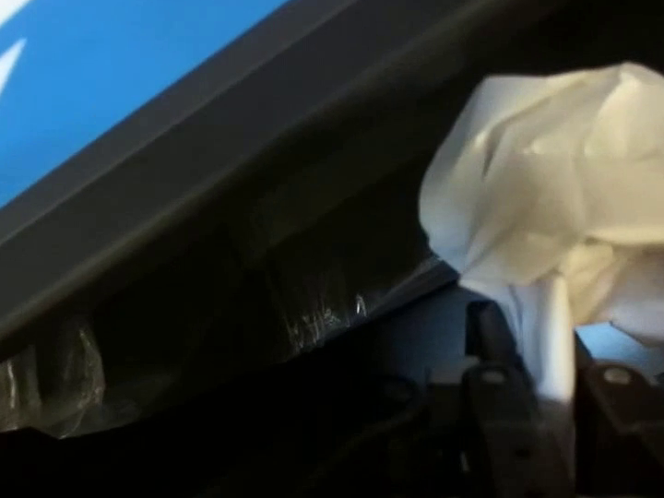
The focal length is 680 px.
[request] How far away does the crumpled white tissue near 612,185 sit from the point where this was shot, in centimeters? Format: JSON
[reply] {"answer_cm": 13.8}
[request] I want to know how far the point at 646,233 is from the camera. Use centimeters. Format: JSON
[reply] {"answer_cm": 13.6}
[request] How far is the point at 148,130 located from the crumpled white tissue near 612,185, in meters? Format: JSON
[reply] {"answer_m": 0.098}
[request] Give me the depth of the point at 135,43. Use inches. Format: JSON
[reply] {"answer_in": 5.7}
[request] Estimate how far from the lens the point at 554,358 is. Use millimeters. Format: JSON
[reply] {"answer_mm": 133}
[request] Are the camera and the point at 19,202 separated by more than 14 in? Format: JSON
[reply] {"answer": false}
